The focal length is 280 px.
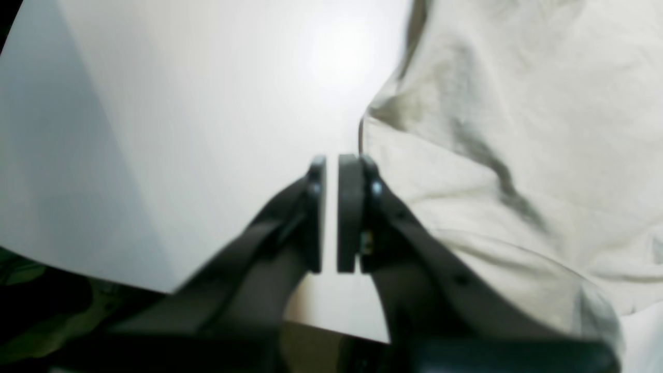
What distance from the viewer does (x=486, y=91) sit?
21.1 centimetres

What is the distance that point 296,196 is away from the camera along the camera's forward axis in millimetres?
95

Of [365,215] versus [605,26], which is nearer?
[365,215]

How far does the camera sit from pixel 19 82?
0.18m

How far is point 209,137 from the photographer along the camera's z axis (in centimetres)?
19.5

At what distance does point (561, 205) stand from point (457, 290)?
215 millimetres

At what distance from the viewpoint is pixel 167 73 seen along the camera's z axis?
192 millimetres

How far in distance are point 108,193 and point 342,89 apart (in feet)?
0.58

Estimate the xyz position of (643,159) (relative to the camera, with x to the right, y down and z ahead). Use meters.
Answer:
(0.249, -0.024, 0.224)

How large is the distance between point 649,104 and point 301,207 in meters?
0.31

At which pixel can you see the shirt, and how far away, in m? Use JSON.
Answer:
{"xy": [518, 129], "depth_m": 0.213}

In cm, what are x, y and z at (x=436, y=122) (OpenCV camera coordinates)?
(7.4, -5.0, 20.9)

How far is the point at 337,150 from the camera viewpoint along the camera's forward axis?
0.20m

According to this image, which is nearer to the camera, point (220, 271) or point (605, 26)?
point (220, 271)

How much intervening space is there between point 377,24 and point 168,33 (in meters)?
0.15

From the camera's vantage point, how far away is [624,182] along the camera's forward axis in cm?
22.1

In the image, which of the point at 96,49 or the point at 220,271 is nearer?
the point at 220,271

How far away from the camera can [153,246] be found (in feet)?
0.63
